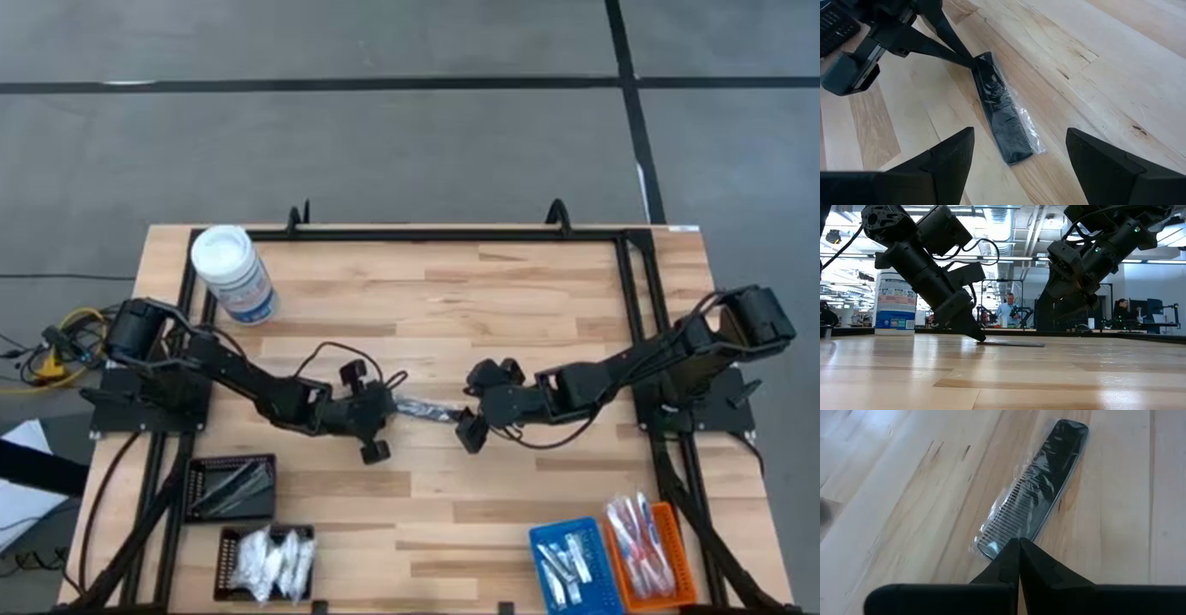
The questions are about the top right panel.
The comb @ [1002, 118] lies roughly 7.0 centimeters from the fingertips.
